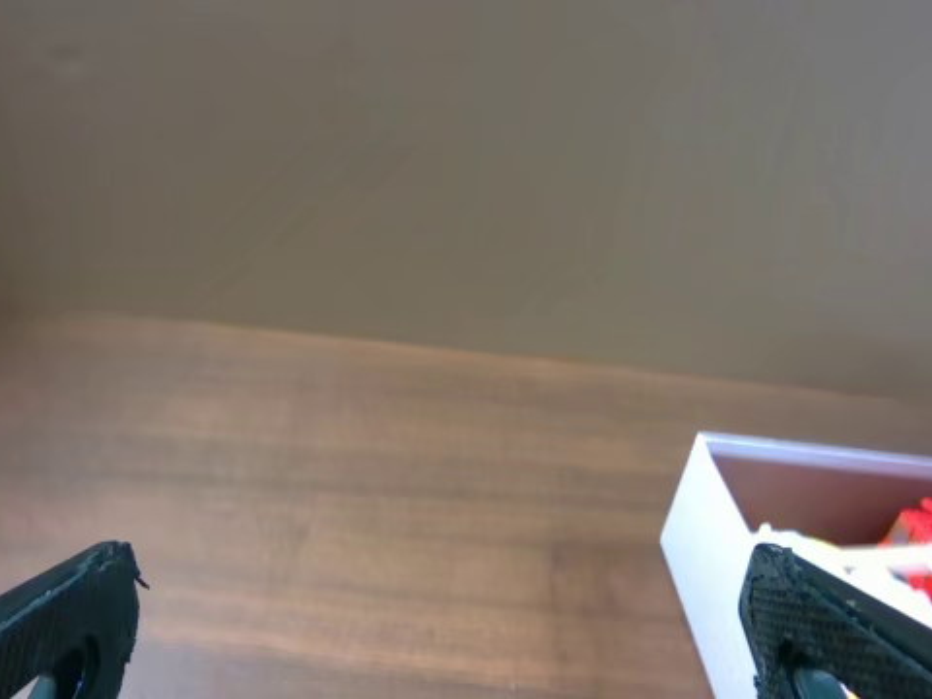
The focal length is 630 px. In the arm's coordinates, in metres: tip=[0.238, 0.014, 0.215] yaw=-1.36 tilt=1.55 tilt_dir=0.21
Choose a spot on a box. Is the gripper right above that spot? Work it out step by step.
Box: pixel (828, 492)
Spot straight below the gripper: below the picture
Offset right in the picture ≈ 0.273 m
Offset up in the picture ≈ 0.255 m
Picture right, in the arm's axes = (cos(yaw), sin(yaw)) = (cos(-1.36), sin(-1.36)) = (0.209, -0.978)
Picture up, in the arm's axes = (-sin(yaw), cos(yaw)) = (0.978, 0.209)
Move = offset right · picture right + offset up · picture up = 0.273 · (0.209, -0.978) + 0.255 · (0.978, 0.209) = (0.306, -0.214) m
New position = tip + move = (0.238, 0.014) + (0.306, -0.214) = (0.544, -0.200) m
Length of the move = √(0.306² + (-0.214)²) = 0.373 m
Lined up (within 0.02 m)? 0.373 ≥ 0.02, so no
